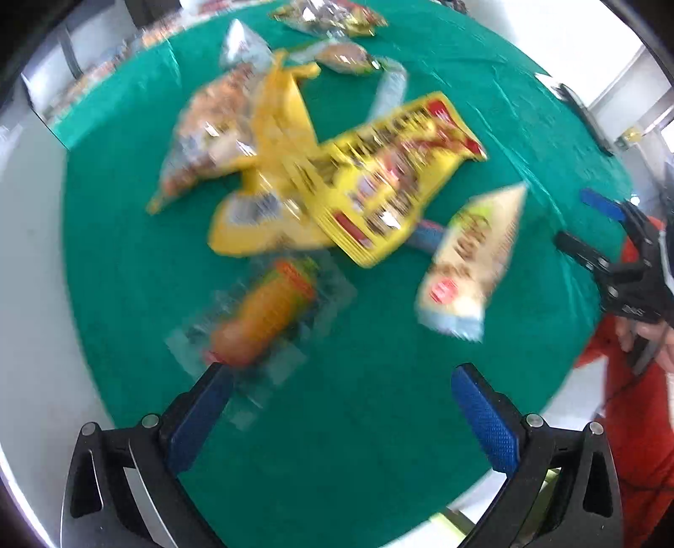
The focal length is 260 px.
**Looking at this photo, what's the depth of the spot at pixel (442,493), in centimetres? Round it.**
Maybe 11 cm.

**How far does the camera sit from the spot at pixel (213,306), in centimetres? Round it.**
13 cm from the camera.

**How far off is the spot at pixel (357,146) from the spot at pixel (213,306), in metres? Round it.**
It's about 0.11 m.

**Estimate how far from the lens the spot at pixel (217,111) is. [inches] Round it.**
4 in from the camera.

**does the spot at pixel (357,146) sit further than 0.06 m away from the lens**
yep

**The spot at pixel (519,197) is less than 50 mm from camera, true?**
nope

